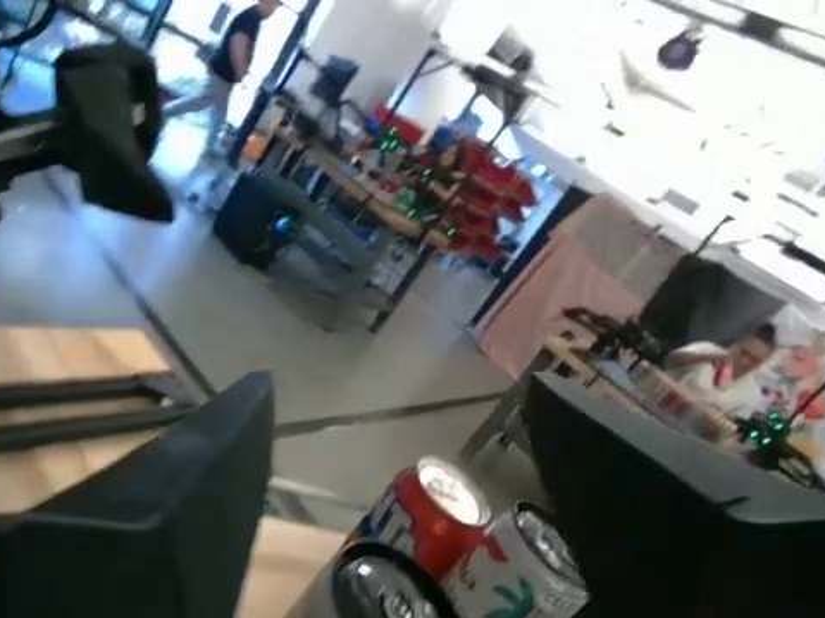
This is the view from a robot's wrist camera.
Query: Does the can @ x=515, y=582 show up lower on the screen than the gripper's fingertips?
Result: Yes
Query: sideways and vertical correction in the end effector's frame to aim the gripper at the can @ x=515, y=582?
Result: Right by 7 cm, down by 17 cm
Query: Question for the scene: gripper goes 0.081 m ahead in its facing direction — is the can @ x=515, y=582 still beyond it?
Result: Yes
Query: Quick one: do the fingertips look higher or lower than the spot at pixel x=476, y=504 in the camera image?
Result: Higher
